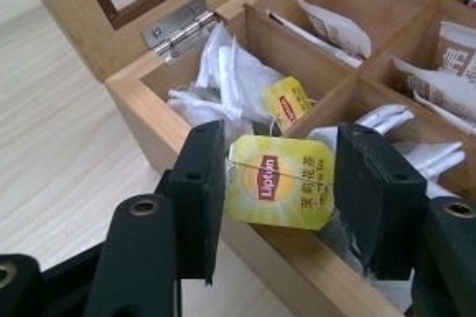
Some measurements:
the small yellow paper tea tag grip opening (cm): 2.9
